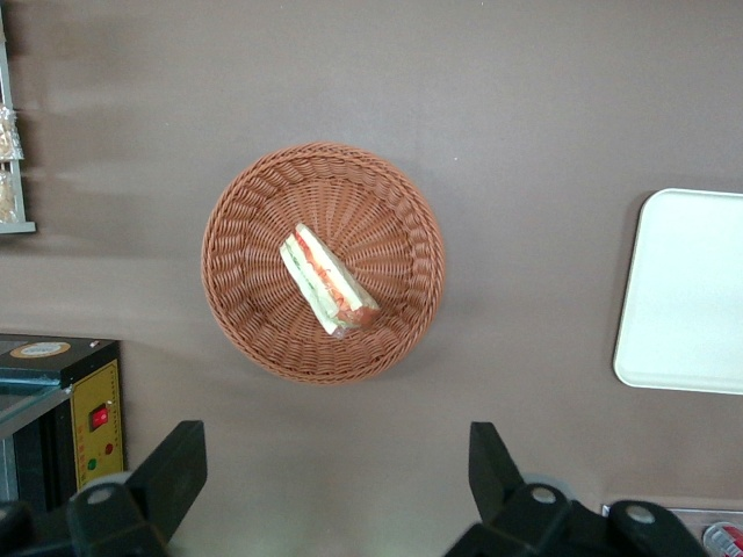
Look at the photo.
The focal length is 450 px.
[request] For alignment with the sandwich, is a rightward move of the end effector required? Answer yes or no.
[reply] No.
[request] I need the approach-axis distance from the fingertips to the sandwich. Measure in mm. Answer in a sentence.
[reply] The gripper's remaining advance to be level with the sandwich is 340 millimeters.
